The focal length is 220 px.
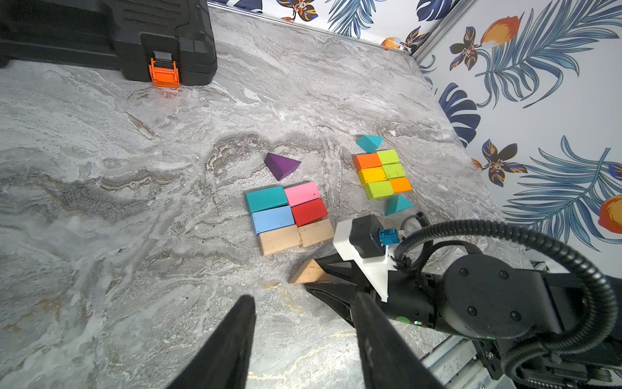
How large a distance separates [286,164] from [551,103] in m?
0.68

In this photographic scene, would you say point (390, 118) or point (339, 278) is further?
point (390, 118)

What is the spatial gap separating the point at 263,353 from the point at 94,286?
0.647ft

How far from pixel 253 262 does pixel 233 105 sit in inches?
10.04

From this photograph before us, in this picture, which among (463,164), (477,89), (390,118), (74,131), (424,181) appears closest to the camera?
(74,131)

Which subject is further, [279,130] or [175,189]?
[279,130]

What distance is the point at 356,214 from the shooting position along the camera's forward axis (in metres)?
0.40

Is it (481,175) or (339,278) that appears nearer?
(339,278)

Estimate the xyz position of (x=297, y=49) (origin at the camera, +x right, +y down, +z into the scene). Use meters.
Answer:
(-0.020, -0.303, 0.523)

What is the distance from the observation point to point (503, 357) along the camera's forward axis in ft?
0.60

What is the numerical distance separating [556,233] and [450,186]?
0.29 meters

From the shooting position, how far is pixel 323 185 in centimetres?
39.9

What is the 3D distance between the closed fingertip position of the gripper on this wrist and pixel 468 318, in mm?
179

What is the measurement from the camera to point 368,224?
222mm

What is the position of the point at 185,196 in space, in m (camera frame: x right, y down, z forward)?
(-0.166, 0.016, 0.298)

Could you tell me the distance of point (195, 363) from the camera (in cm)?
6.0

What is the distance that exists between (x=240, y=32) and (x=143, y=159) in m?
0.33

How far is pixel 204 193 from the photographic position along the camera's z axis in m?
0.31

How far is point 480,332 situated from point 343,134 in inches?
14.53

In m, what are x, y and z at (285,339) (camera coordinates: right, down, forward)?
(-0.027, 0.187, 0.279)

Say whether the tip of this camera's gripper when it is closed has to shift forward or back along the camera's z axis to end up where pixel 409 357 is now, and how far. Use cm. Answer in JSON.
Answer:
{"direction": "back", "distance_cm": 3.4}

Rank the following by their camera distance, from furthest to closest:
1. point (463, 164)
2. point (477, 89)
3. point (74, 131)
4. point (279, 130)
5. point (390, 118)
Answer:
1. point (477, 89)
2. point (463, 164)
3. point (390, 118)
4. point (279, 130)
5. point (74, 131)

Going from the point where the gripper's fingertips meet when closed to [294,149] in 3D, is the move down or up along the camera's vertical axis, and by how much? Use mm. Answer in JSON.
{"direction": "up", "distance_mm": 111}

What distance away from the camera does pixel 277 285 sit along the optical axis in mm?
301

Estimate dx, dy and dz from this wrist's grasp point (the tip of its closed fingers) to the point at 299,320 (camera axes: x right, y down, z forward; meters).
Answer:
(-0.009, 0.122, 0.199)

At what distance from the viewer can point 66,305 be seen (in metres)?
0.21

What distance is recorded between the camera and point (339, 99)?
51.4cm
